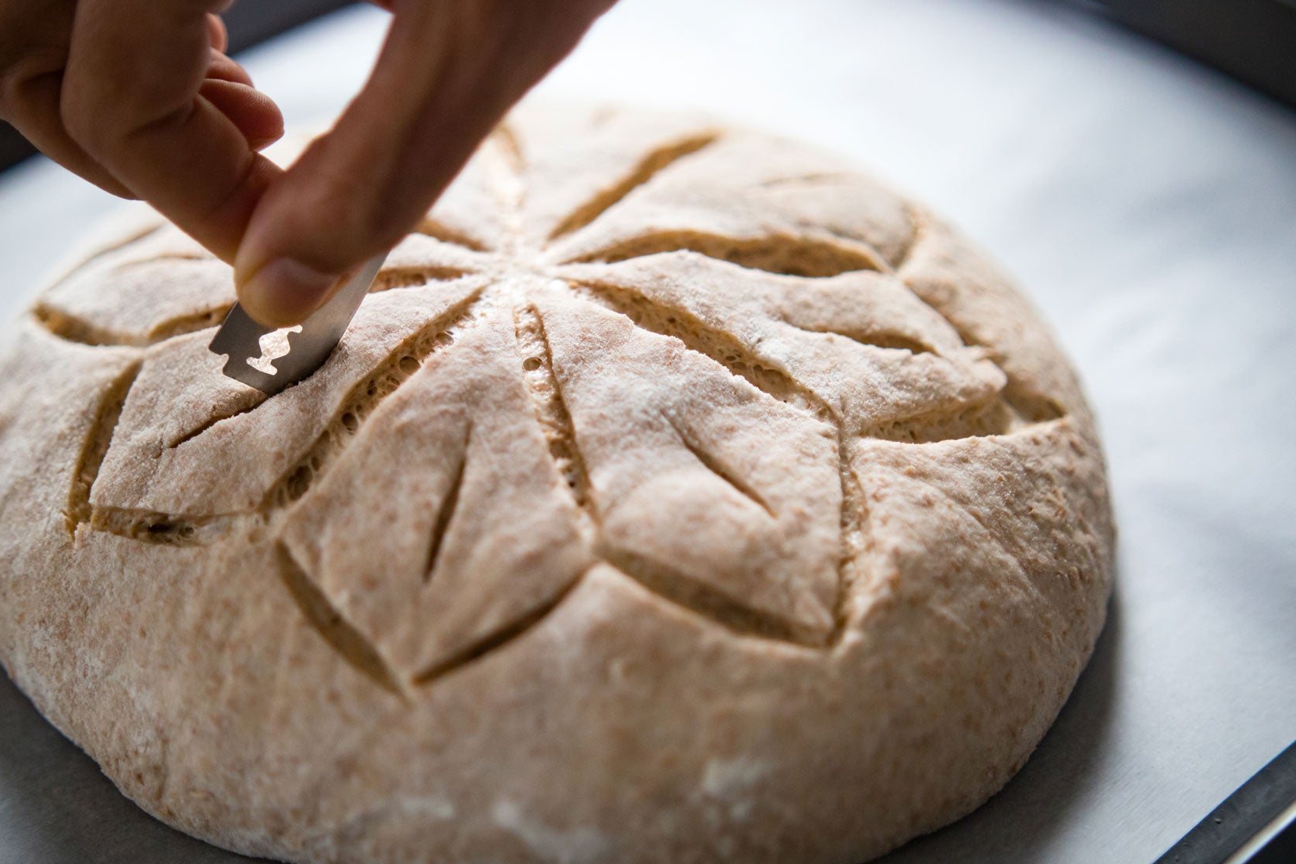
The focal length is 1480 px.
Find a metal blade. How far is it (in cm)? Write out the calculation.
Pixel: (297, 338)
Opposite edges: (225, 372), (383, 261)
Size in the image = sqrt((383 - 225)^2 + (372 - 261)^2) = 193 px
Physical size: about 4.0 cm
Distance from the camera = focal length * physical size / size in the image = 1480 * 4.0 / 193 = 30.7 cm
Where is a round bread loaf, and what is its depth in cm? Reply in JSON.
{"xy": [557, 532], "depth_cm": 27.9}
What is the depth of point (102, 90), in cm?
24.6
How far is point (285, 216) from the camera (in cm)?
24.1
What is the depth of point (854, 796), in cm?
27.7
